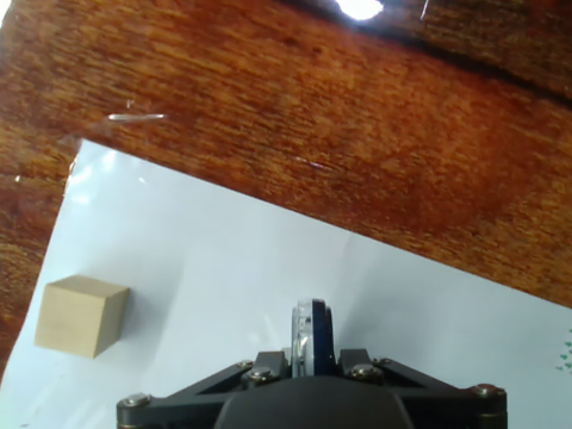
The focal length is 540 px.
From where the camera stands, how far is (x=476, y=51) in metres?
0.270

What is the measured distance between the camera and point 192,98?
0.933 feet

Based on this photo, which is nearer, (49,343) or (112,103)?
(49,343)

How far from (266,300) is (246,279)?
1.6 cm

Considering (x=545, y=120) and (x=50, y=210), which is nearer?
(x=545, y=120)

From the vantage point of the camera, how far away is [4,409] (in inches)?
11.88

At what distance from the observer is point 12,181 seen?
29.5cm

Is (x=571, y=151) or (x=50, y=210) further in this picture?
(x=50, y=210)

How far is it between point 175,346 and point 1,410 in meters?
0.101

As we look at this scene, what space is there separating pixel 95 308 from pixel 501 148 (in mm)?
216

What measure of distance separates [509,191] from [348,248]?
88 millimetres

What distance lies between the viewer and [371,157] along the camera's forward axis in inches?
10.95

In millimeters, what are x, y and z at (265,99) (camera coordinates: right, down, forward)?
(-11, -60, 281)

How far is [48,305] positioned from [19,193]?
68 mm

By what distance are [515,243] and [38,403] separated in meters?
0.266

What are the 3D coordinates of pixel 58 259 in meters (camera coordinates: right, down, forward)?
(-0.120, 0.024, 0.295)

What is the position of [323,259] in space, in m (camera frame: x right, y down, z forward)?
(0.020, 0.024, 0.283)

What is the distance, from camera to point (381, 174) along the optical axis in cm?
27.8

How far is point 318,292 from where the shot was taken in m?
0.284

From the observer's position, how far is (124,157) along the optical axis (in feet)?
0.948

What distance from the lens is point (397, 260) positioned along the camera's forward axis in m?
0.279
